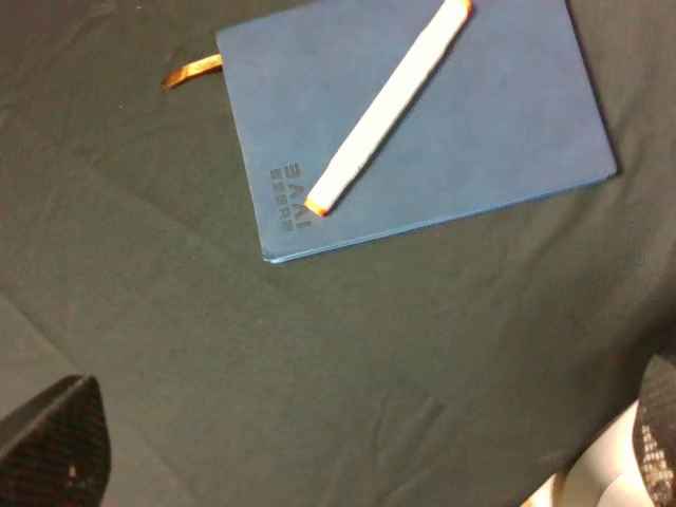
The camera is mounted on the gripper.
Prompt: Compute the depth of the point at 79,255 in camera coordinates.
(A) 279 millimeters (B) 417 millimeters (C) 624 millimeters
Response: B

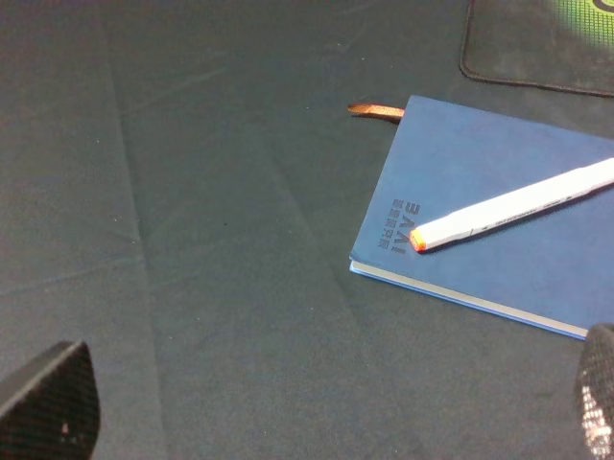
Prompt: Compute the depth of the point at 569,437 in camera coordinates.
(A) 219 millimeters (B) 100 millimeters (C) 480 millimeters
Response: B

